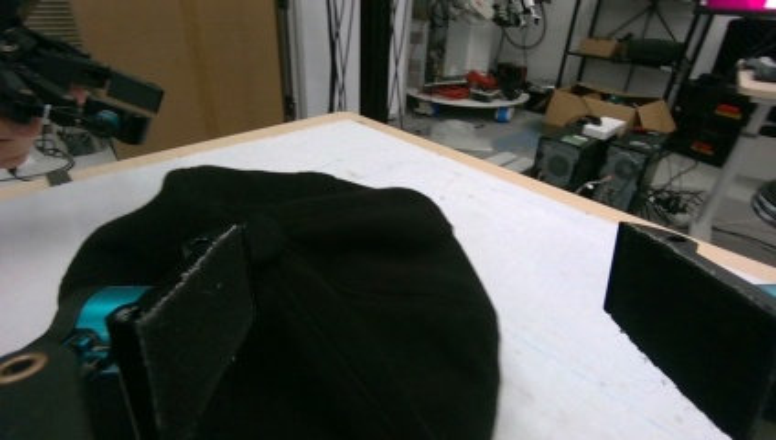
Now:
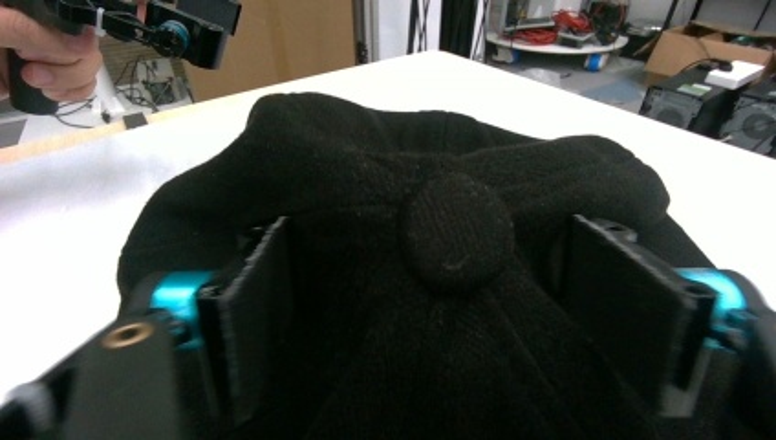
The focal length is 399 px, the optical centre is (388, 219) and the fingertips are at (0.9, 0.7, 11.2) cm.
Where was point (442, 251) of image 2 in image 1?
[247, 249]
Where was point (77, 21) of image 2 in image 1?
[28, 114]
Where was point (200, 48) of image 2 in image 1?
[129, 129]
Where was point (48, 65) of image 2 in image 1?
out of view
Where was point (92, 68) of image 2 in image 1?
[28, 140]
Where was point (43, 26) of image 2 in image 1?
out of view
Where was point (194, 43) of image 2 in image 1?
[124, 126]
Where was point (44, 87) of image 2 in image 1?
out of view
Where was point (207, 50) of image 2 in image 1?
[135, 129]
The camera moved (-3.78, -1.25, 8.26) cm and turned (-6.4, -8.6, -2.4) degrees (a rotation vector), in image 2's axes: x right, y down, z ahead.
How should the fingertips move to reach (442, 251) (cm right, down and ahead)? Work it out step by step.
Match in image 1: (247, 249)
Lens distortion: small
With the camera's turn undone = (247, 249) rotated by (6.4, 8.6, 2.4) degrees = (311, 200)
Shift in x = 311 - 442 = -131 px
Pixels from centre = 311 - 388 = -77 px
Depth = (focal length · move right - pixels from centre · move ahead) / shift = (399 · (-3.78) - (-77) · 8.26) / (-131) = (-1508.22 - (-636.02)) / (-131) = -872.2 / (-131) = 6.7 cm
Right of the camera = (x - centre x) · depth / focal length = (442 - 388) · 6.7 / 399 = 0.9 cm
Down from the camera = (y - centre y) · depth / focal length = (251 - 219) · 6.7 / 399 = 0.5 cm
Offset = (right, down, depth) - fingertips = (0.9, 0.5, 6.7) - (0.9, 0.7, 11.2) = (0.0, -0.2, -4.5) cm
Between the fingers? maybe
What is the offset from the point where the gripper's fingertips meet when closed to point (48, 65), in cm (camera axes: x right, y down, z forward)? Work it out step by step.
Match in image 1: out of view, so can't triangulate
Estimated depth ≈ 23.0 cm
Right of the camera ≈ -19.8 cm
Down from the camera ≈ -9.0 cm
Offset = (right, down, depth) - fingertips = (-19.8, -9.0, 23.0) - (0.9, 0.7, 11.2) = (-20.7, -9.7, 11.8) cm
Between the fingers? no
